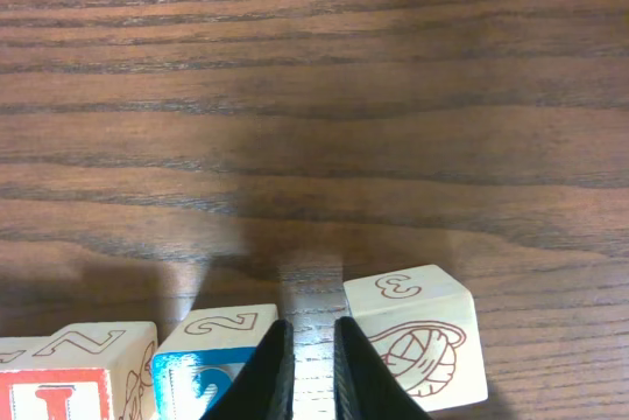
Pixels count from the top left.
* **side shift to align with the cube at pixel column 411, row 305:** 2.6 cm to the right
